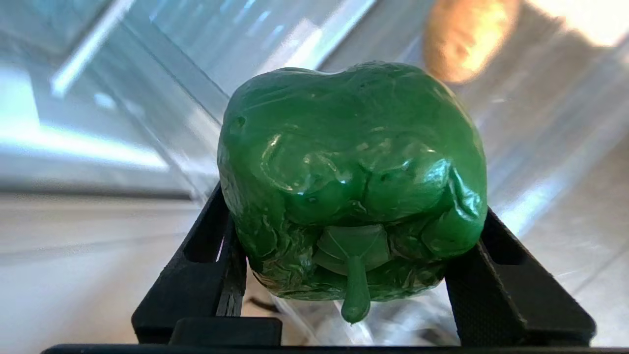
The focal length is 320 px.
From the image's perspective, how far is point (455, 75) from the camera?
0.829 feet

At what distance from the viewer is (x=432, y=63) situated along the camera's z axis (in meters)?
0.26

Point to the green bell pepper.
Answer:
(351, 182)
